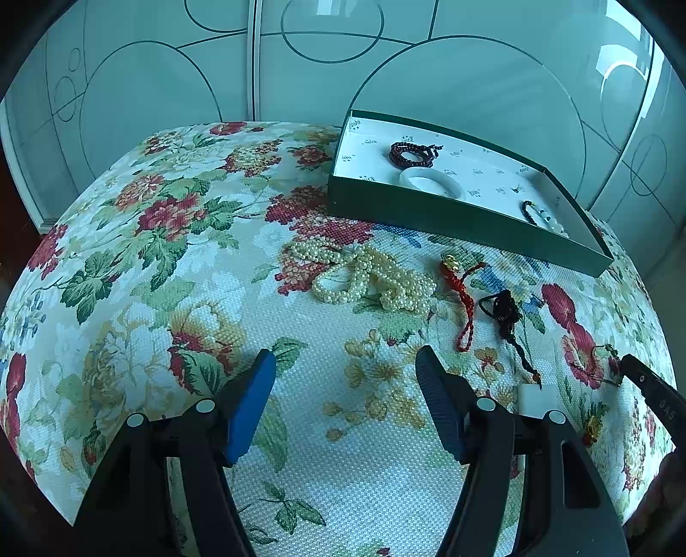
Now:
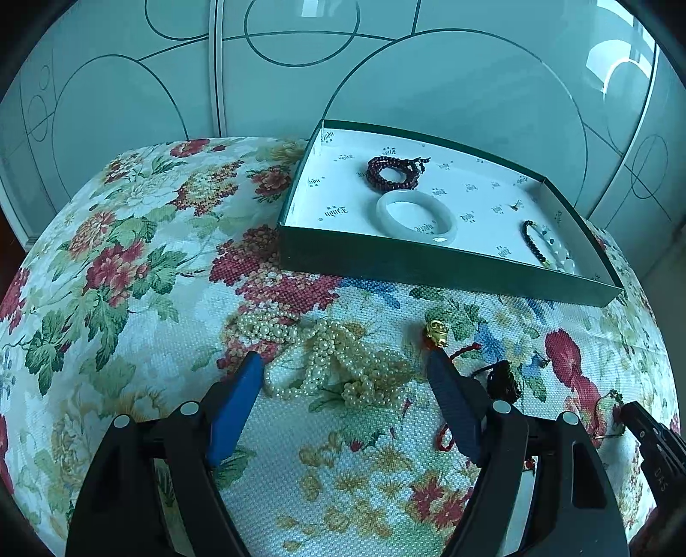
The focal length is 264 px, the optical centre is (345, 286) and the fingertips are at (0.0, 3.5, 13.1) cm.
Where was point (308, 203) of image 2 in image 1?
[344, 171]
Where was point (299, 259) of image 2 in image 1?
[345, 204]
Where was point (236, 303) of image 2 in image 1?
[291, 236]
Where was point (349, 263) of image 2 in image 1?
[384, 210]
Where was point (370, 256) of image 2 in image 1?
[401, 205]
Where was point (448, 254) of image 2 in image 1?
[462, 208]
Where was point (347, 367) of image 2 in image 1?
[383, 279]
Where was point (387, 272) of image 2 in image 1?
[411, 221]
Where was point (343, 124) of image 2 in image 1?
[369, 114]
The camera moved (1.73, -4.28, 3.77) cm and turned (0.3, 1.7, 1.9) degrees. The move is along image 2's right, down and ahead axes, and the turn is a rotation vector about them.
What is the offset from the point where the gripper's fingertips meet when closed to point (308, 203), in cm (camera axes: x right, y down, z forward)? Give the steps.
Match in image 1: (344, 171)
Lens distortion: too large to triangulate
Estimated depth ≈ 20.6 cm
Right of the camera ≈ -3.1 cm
Down from the camera ≈ -6.8 cm
Offset = (right, down, depth) - fingertips = (-3.1, -6.8, 20.6) - (0.0, 3.5, 13.1) = (-3.1, -10.3, 7.5) cm
Is that point where the fingertips would close? no
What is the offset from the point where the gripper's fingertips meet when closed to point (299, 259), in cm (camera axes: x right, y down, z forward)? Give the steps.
Match in image 1: (345, 204)
Lens distortion: small
Without the rotation = (345, 204) rotated by (-0.3, -1.7, -1.9) degrees = (334, 206)
Disparity in y = 206 - 259 = -53 px
Pixels from centre = 206 - 286 = -80 px
Depth = (focal length * move down - pixels from centre * move ahead) / disparity = (264 * (-4.28) - (-80) * 3.77) / (-53) = (-1129.92 - (-301.6)) / (-53) = -828.32 / (-53) = 15.6 cm
Right of the camera = (x - centre x) * depth / focal length = (299 - 345) * 15.6 / 264 = -2.7 cm
Down from the camera = (y - centre y) * depth / focal length = (259 - 286) * 15.6 / 264 = -1.6 cm
Offset = (right, down, depth) - fingertips = (-2.7, -1.6, 15.6) - (0.0, 3.5, 13.1) = (-2.7, -5.1, 2.5) cm
Is that point where the fingertips would close? no
